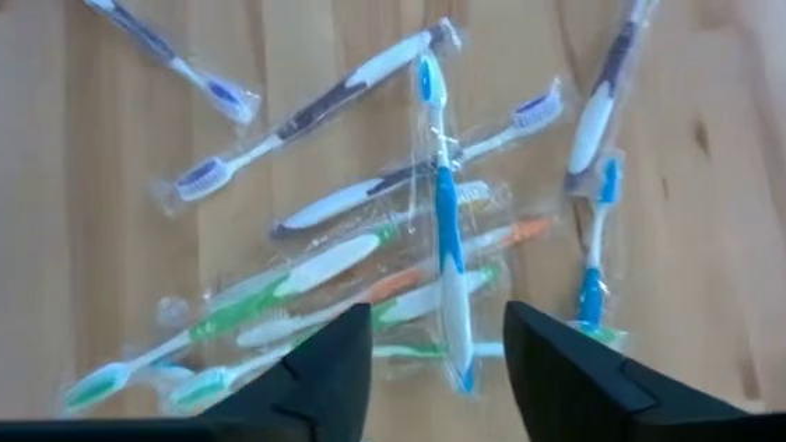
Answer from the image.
For the fingers to line up with the thin toothbrush at <327, 265>, the hand should shift 5.1 centimetres left.
Depth-wise, along the approach, the thin toothbrush at <327, 265> lies in front of the fingers by 12.9 centimetres.
